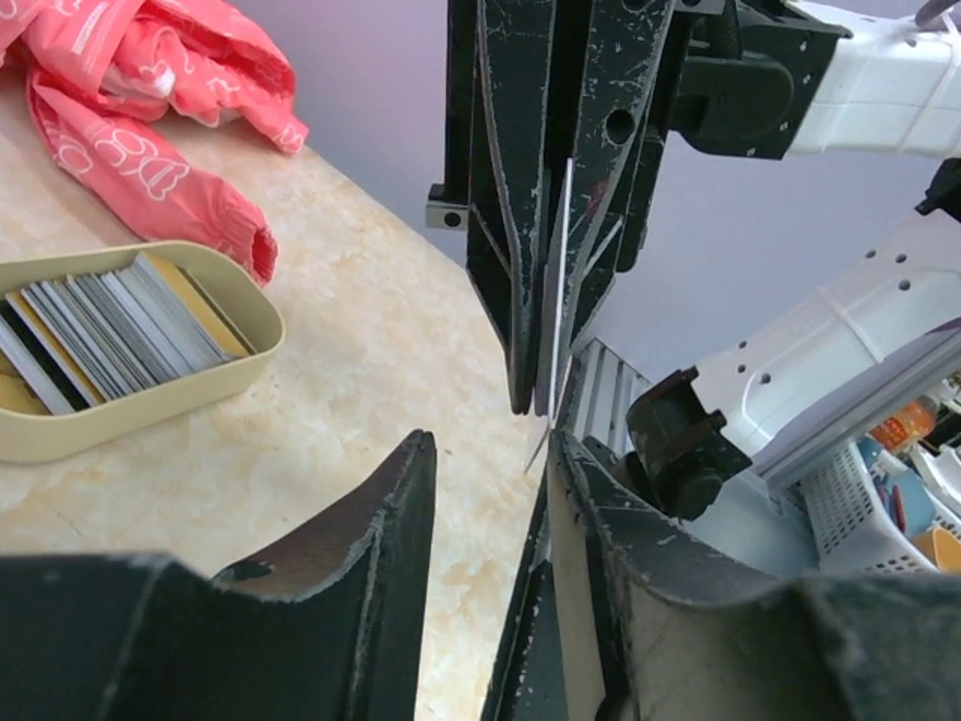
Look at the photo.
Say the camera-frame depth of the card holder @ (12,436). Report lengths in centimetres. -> 28.7
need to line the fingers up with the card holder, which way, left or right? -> left
